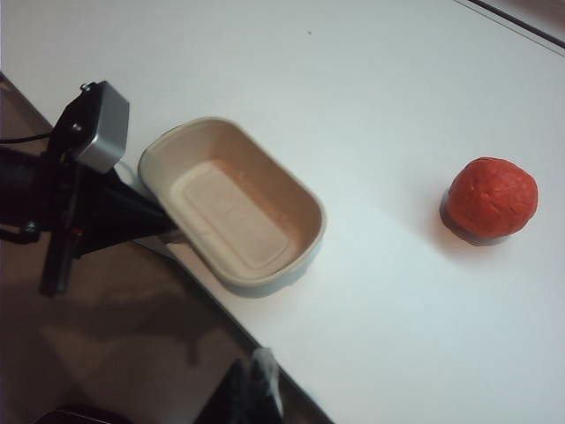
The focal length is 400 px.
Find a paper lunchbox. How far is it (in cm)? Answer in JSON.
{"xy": [309, 206], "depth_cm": 38.4}
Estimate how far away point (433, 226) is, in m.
0.410
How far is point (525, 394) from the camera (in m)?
0.332
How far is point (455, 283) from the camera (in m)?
0.379
